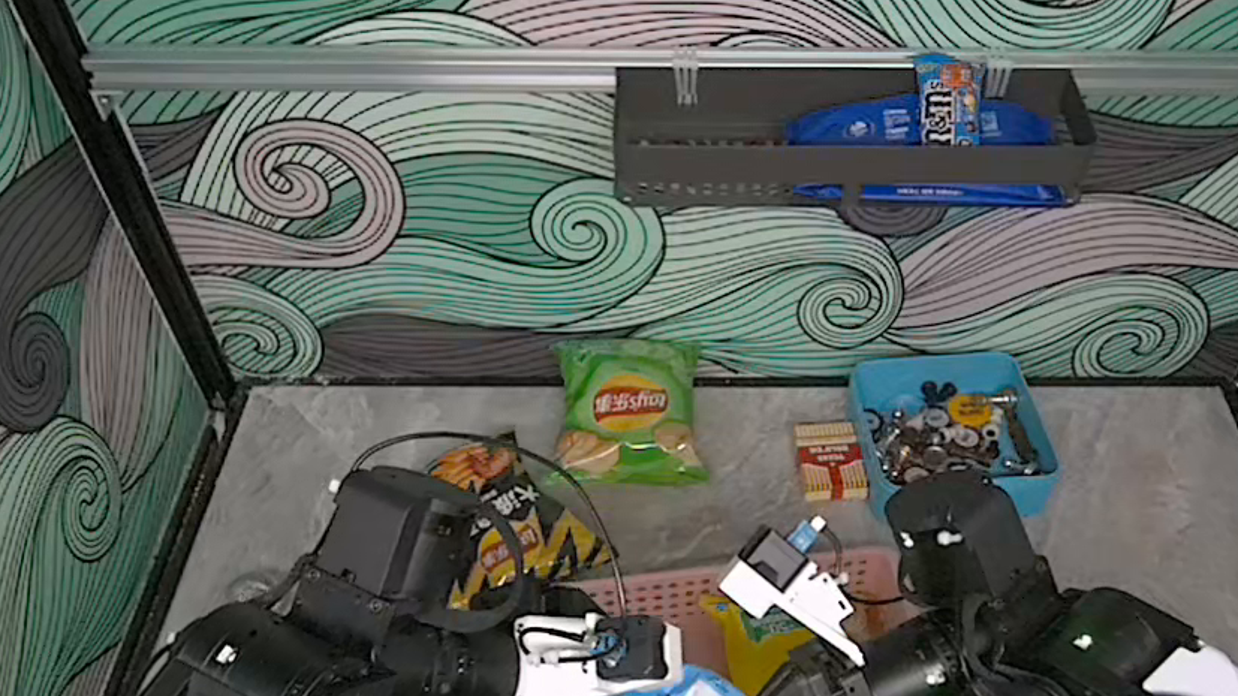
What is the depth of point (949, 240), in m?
1.14
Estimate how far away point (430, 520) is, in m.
0.52
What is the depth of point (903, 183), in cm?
91.0
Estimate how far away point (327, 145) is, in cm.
105.4
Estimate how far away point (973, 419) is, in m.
1.20
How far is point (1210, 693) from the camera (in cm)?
52.0
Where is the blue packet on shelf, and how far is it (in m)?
(873, 120), 0.949 m
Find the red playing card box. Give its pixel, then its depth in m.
(833, 469), 1.135 m
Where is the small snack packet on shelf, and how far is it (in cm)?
(949, 86), 92.4 cm
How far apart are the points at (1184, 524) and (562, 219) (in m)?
0.71
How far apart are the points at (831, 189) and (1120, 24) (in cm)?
30.7
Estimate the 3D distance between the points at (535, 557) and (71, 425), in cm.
43.8
